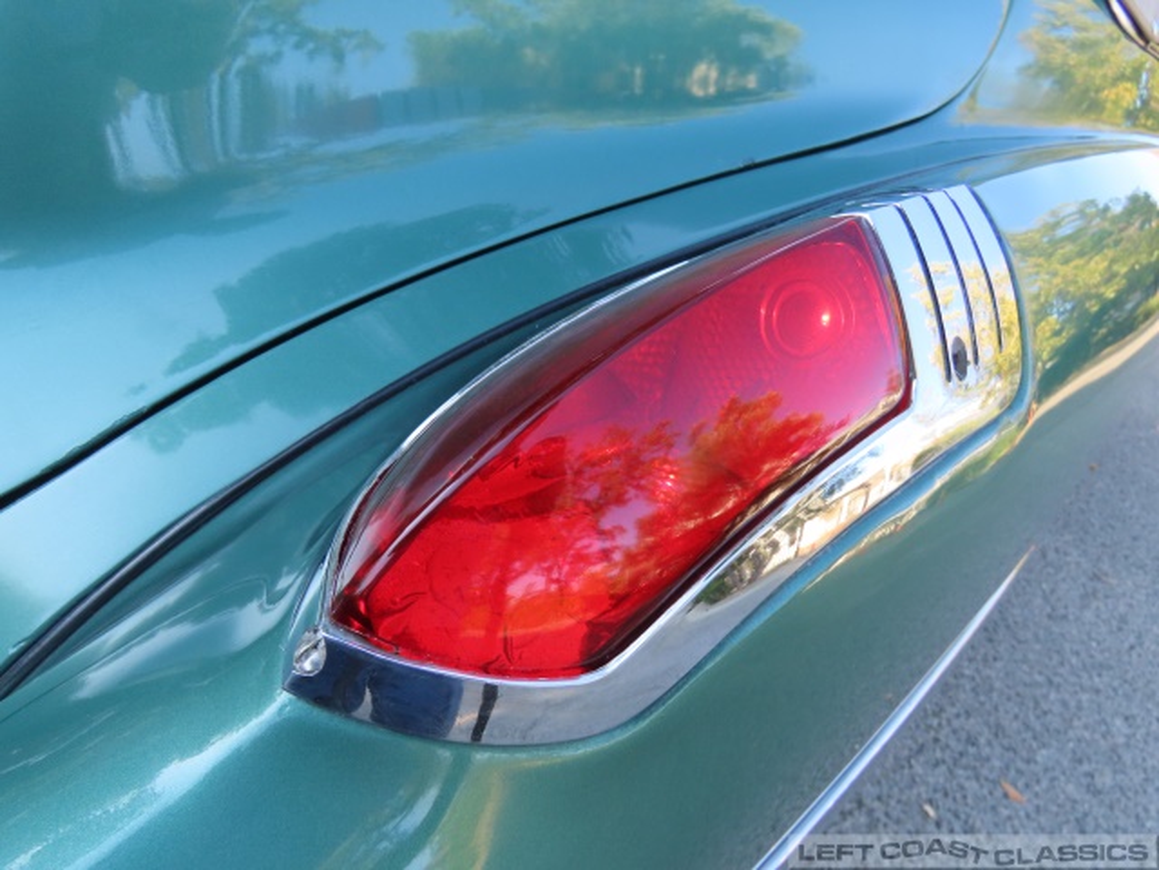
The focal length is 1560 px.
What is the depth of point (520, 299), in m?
0.46
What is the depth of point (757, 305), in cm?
44.4
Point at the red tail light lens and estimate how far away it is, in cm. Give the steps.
Position in the image: (620, 459)
Endpoints: (359, 633), (881, 280)
Size in pixels = sqrt((881 - 359)^2 + (633 - 280)^2) = 630 px
True size: about 17.0 cm
Distance from the camera = focal length * true size / size in pixels = 1560 * 17.0 / 630 = 42.1 cm
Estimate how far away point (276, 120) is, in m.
0.45
